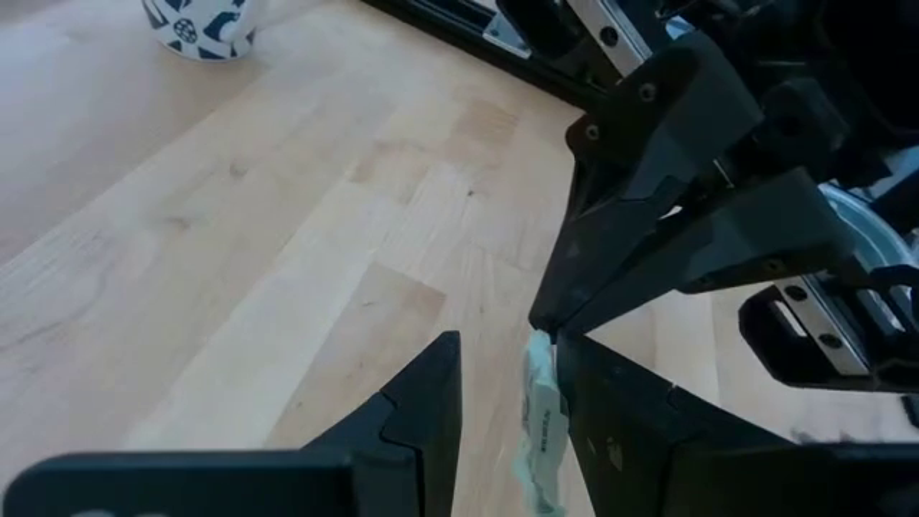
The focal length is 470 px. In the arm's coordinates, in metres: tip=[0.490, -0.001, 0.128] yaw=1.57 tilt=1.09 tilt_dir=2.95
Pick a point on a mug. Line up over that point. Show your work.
Mug: at (203, 28)
Where the gripper would land: (385, 487)
Offset right in the picture ~ -0.164 m
Offset up in the picture ~ 0.267 m
Picture right, in the arm's axes = (cos(yaw), sin(yaw)) = (cos(1.57), sin(1.57)) = (0.001, 1.000)
Picture up, in the arm's axes = (-sin(yaw), cos(yaw)) = (-1.000, 0.001)
Move = offset right * picture right + offset up * picture up = -0.164 * (0.001, 1.000) + 0.267 * (-1.000, 0.001) = (-0.267, -0.164) m
Target = tip + move = (0.490, -0.001) + (-0.267, -0.164) = (0.223, -0.165) m
Distance to move = sqrt((-0.267)**2 + (-0.164)**2) = 0.313 m
Lined up before moving (within 0.02 m)? 0.313 >= 0.02, so no
